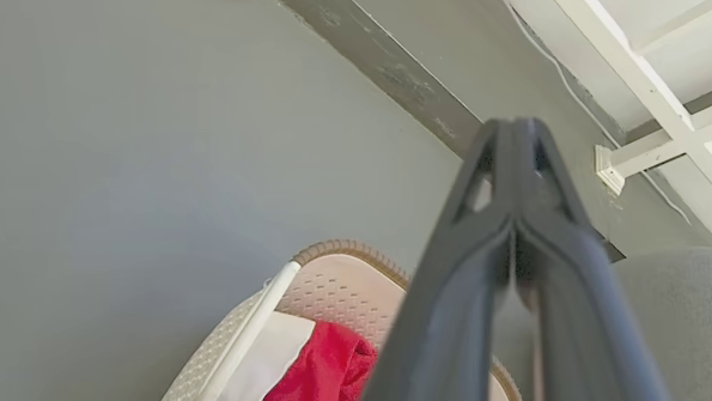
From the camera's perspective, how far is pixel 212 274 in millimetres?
572

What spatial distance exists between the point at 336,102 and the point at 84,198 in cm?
30.7

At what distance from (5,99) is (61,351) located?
0.199 m

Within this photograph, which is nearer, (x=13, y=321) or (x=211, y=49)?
(x=13, y=321)

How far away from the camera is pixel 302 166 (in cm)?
67.4

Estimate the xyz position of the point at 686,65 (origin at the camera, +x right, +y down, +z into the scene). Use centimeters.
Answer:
(66.0, -26.5, 105.8)

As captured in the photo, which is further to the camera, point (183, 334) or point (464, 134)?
point (464, 134)

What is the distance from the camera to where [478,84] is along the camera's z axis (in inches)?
32.73

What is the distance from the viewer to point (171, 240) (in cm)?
56.1

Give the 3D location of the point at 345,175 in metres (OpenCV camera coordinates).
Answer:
(-0.012, -0.030, 0.708)

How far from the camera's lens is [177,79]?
0.614 metres

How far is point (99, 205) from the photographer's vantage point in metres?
0.534

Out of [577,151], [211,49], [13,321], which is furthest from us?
[577,151]

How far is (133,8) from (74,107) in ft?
0.418

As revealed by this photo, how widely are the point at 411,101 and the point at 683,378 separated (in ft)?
1.554

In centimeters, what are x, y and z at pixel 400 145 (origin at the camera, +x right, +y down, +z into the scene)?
(5.8, -7.3, 79.0)

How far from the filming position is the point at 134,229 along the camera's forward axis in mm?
544

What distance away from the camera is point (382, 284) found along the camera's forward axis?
525 mm

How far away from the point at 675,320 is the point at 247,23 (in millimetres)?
585

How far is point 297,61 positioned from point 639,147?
61.0 cm

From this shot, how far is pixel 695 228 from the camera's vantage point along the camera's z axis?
1215 mm

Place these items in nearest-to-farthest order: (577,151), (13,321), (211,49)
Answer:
(13,321), (211,49), (577,151)

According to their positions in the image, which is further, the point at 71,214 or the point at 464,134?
the point at 464,134
